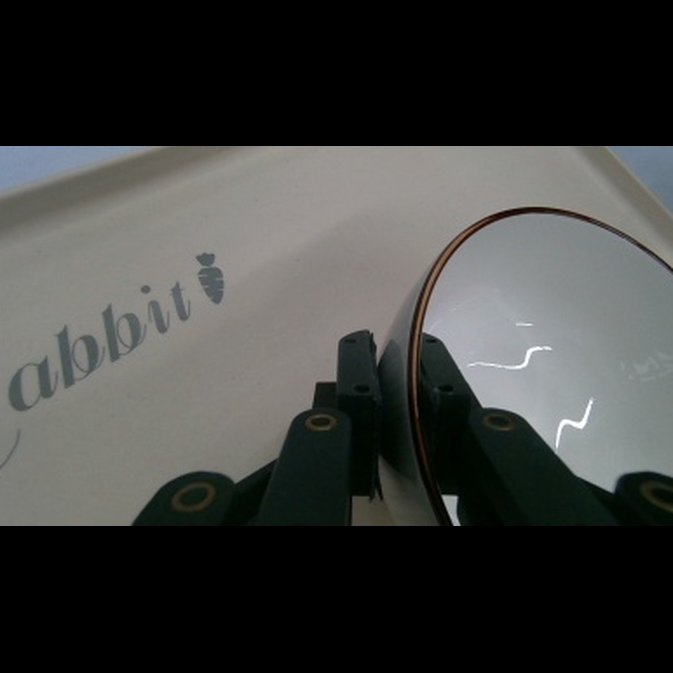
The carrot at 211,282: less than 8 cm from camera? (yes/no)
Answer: No.
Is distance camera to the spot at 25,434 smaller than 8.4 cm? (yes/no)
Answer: No.
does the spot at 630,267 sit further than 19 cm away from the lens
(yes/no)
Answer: No.
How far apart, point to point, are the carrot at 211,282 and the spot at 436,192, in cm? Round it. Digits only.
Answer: 12
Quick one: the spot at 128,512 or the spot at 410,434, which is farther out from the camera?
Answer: spot at 128,512
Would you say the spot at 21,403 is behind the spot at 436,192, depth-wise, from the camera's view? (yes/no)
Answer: No.
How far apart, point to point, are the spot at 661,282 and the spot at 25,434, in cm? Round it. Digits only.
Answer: 18
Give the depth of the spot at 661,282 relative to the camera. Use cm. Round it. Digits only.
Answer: 10
